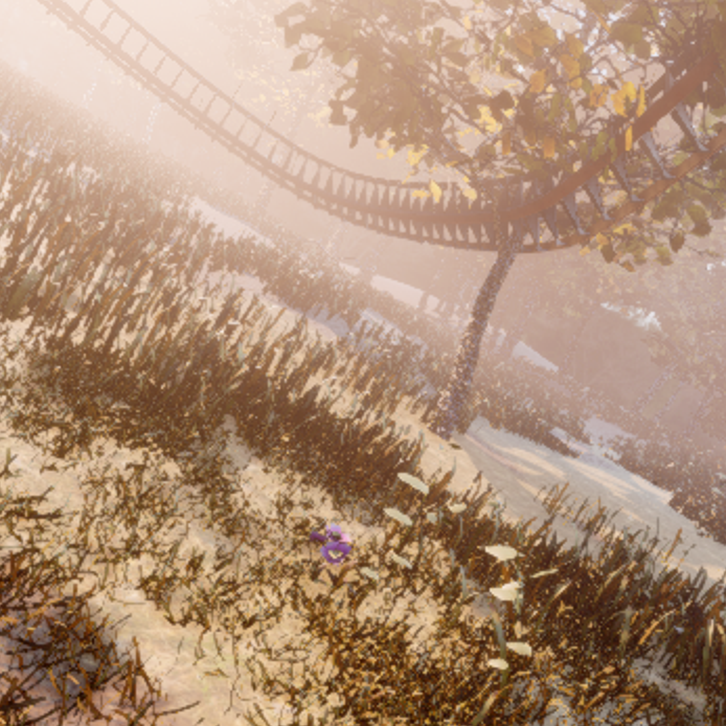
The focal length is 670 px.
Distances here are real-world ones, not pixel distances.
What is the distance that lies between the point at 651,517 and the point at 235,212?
3527cm

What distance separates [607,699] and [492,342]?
192ft

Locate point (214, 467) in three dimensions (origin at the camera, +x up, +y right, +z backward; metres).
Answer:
(-1.63, -2.28, -9.96)

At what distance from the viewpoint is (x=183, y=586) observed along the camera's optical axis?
6.90 metres

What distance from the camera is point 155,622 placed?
20.0 ft

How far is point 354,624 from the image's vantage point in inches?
288

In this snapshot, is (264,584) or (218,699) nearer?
(218,699)

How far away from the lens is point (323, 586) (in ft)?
28.7

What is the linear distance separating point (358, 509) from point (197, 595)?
18.6ft

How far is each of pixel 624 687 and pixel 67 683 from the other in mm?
6961

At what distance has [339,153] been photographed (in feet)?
208

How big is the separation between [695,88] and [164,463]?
13.5 m

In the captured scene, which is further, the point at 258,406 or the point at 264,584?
the point at 258,406

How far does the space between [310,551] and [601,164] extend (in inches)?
482

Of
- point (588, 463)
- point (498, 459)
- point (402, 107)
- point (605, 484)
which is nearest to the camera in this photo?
point (402, 107)

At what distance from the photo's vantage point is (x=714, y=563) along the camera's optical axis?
71.9 ft

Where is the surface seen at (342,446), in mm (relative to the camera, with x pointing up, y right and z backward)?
(-1834, -470, -14018)

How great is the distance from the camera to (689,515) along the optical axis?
28851mm

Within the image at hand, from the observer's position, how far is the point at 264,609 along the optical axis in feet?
24.2

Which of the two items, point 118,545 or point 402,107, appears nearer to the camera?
point 118,545

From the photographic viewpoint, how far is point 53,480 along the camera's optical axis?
7.09 m

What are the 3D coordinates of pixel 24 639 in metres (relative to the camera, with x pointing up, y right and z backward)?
(-2.08, -2.55, -4.71)

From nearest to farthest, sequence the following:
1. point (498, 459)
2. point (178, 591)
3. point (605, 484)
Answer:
point (178, 591), point (498, 459), point (605, 484)
